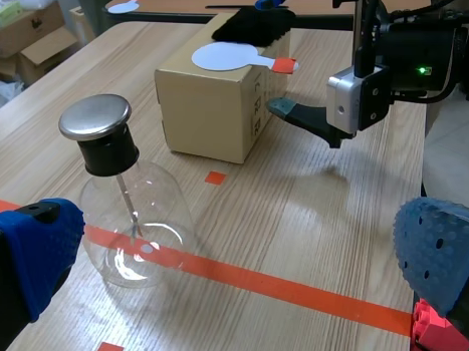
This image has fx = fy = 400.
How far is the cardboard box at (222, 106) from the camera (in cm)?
44.4
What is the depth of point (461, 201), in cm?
135.1
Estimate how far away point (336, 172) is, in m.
0.423
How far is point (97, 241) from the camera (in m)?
0.313
